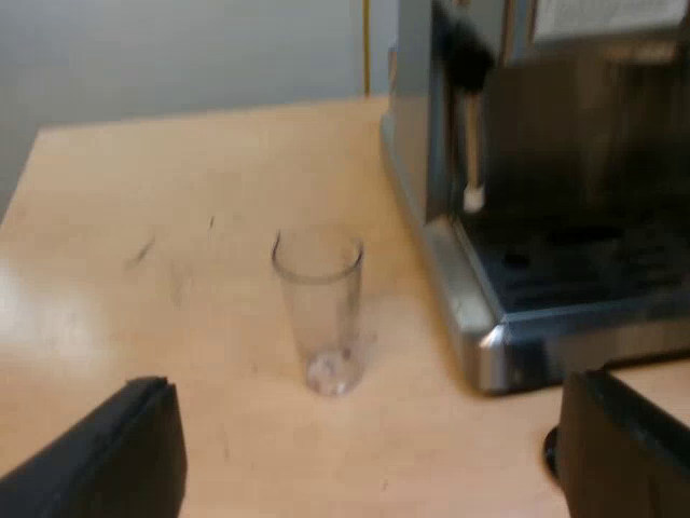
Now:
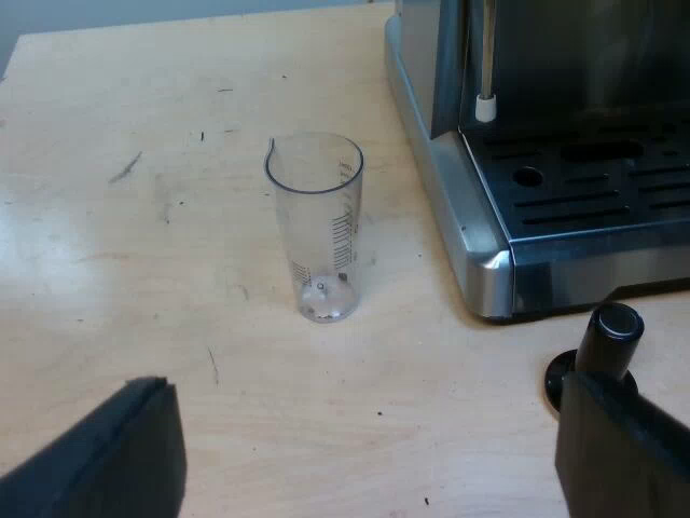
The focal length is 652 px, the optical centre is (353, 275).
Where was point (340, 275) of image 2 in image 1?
[344, 352]
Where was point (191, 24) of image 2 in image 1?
[201, 120]
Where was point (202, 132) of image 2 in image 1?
[211, 219]
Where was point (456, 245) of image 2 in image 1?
[452, 323]
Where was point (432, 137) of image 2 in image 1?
[425, 224]
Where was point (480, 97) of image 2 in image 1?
[469, 186]
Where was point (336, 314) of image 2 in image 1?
[342, 389]
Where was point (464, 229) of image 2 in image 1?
[458, 308]
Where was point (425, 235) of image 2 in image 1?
[423, 313]
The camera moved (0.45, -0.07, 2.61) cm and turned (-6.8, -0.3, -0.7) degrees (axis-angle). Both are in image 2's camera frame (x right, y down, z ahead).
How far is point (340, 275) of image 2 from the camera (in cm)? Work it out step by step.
In image 1: (344, 352)
Lens distortion: small
With the camera's turn undone = (344, 352) rotated by (6.8, 0.3, 0.7) degrees = (347, 274)
Disparity in x = 347 - 340 = 7 px, too small to triangulate
Depth: about 38.3 cm
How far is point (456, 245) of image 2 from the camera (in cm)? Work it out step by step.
In image 1: (452, 323)
Lens distortion: small
With the camera's turn undone = (452, 323) rotated by (6.8, 0.3, 0.7) degrees = (455, 247)
Disparity in y = 247 - 245 = 2 px, too small to triangulate
Depth: about 39.9 cm
